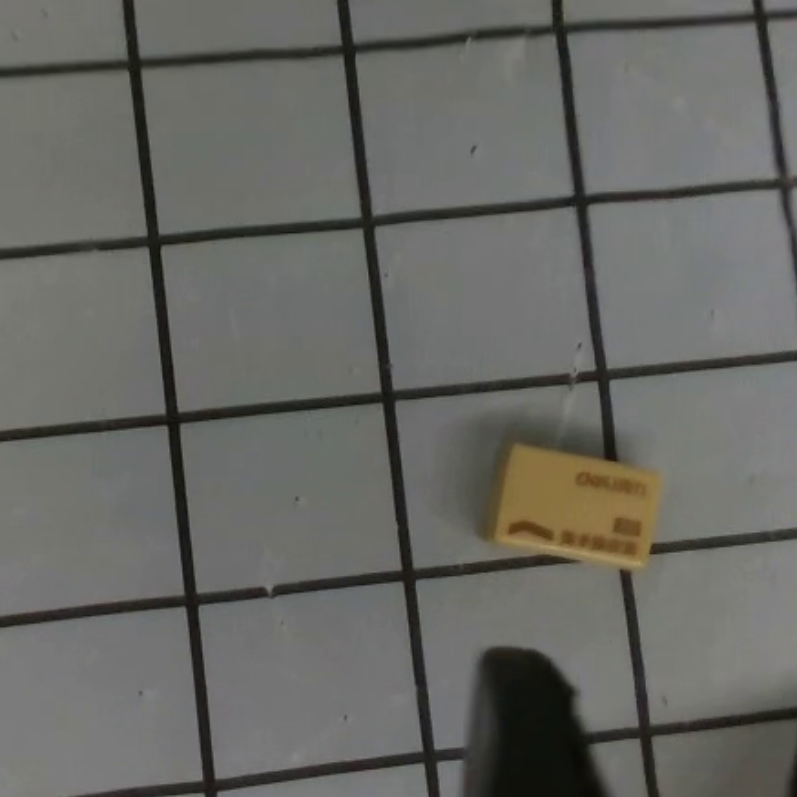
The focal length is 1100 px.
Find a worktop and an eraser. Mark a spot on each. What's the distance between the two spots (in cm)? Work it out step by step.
Worktop: at (42, 365), depth ≈ 23.8 cm
Eraser: at (575, 506), depth ≈ 23.0 cm
Offset in the image plane ≈ 11.6 cm
Depth offset = 23.8 - 23.0 = 0.8 cm
Distance = √(offset in the image plane² + depth offset²) = √(11.6² + 0.8²) = 11.6 cm
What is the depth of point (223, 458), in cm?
23.9
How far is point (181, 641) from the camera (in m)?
0.236
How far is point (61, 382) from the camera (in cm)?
23.8
